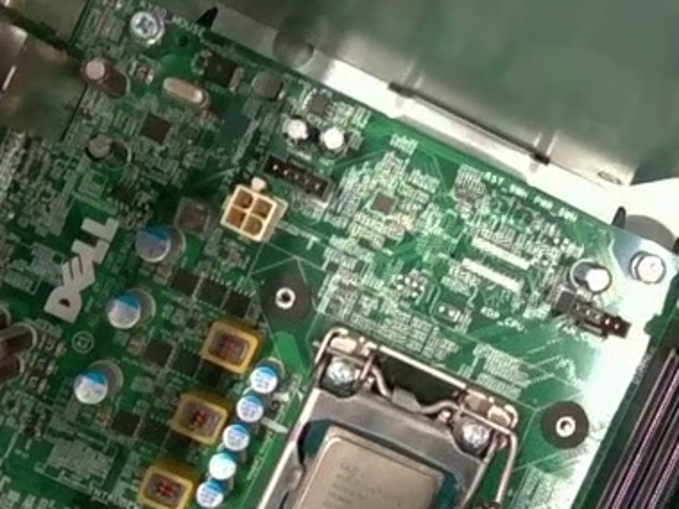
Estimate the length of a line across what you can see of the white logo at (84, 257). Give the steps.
True size ≈ 2.4 cm
Opposite edges: (57, 317), (100, 225)
Size in pixels = √((100 − 57)² + (317 − 225)²) = 102 px
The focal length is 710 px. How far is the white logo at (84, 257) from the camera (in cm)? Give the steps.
Depth = focal length × true size / size in pixels = 710 × 2.4 / 102 = 16.7 cm
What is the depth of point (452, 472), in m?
0.169
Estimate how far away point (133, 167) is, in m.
0.167
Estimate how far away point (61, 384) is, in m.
0.168
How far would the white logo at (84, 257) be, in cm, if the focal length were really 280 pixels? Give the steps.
Depth = focal length × true size / size in pixels = 280 × 2.4 / 102 = 6.6 cm
